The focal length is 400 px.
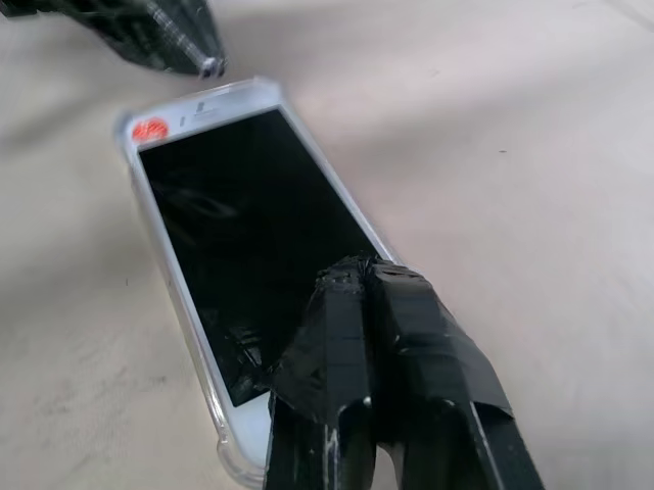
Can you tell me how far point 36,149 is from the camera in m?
0.161

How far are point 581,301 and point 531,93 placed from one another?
10.1 centimetres

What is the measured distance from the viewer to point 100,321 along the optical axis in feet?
0.407

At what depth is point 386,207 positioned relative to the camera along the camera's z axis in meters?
0.140

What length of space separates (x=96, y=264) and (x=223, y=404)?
0.067 m

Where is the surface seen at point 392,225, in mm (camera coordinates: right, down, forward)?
(24, -7, 136)

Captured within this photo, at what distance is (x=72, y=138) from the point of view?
162 mm

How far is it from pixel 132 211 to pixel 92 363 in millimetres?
53

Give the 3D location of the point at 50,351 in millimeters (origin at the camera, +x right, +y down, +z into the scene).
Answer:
(-82, 32, 120)

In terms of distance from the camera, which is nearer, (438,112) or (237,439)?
(237,439)

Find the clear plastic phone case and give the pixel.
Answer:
(189, 342)

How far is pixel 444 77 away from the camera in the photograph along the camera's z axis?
7.13 inches

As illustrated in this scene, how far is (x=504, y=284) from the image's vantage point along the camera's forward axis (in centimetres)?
12.7

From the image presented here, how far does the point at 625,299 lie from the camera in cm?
12.6

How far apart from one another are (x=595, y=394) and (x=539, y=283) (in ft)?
0.114

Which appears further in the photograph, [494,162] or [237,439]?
[494,162]

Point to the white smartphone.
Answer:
[250, 266]

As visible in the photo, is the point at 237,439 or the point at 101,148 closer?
the point at 237,439

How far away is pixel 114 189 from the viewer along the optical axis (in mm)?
149
